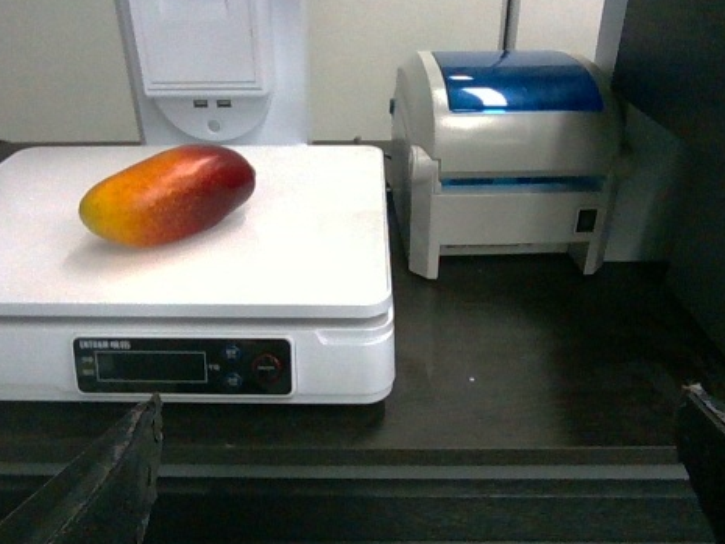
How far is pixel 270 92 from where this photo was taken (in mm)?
636

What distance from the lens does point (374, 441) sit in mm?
391

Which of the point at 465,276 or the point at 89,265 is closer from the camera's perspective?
the point at 89,265

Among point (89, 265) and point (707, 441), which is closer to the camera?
point (707, 441)

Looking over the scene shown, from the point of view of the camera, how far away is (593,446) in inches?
15.30

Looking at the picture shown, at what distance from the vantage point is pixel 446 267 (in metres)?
0.582

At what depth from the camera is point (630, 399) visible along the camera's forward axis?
425 mm

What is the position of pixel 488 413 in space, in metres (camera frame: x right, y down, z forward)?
(0.083, 0.093, 0.414)

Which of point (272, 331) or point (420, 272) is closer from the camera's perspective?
point (272, 331)

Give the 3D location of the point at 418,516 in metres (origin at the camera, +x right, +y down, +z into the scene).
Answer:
(0.036, 0.159, 0.409)

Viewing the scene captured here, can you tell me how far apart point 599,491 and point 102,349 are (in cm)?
31.8

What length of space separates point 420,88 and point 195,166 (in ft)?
0.688

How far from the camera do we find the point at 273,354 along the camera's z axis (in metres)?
0.373

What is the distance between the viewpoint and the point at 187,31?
591mm

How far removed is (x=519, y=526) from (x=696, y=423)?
353 mm

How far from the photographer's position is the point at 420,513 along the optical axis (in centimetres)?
40.7

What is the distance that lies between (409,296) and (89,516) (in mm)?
467

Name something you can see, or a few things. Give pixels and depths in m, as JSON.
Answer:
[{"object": "blue lid", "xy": [516, 88], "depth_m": 0.505}]
